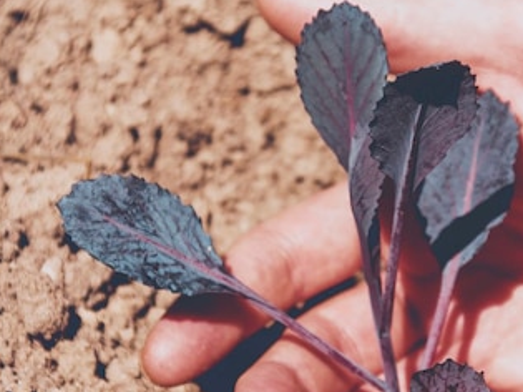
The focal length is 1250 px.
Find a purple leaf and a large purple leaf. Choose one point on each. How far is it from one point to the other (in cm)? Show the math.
Purple leaf: at (410, 158), depth ≈ 22.5 cm
Large purple leaf: at (168, 248), depth ≈ 23.8 cm
Difference across the image ≈ 4.8 cm
Depth difference = 23.8 − 22.5 = 1.3 cm
Total distance = √(difference across the image² + depth difference²) = √(4.8² + 1.3²) = 5.0 cm
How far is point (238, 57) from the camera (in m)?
0.285
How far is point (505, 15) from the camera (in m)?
0.249
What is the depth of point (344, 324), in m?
0.261
